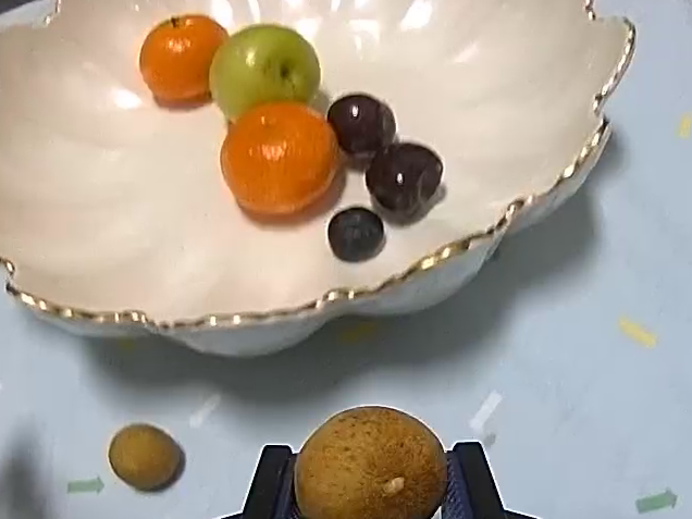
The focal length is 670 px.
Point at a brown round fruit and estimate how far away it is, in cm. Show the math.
Pixel: (369, 474)
Endpoints: (295, 478), (445, 478)
Span in the image = 445 - 295 = 150 px
Physical span ≈ 2.6 cm
Distance from the camera = focal length * physical span / span in the image = 670 * 2.6 / 150 = 11.6 cm
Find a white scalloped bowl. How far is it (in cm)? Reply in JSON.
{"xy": [97, 195], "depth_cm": 28.8}
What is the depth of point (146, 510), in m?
0.212
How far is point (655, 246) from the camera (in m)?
0.247
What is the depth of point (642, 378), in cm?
21.7
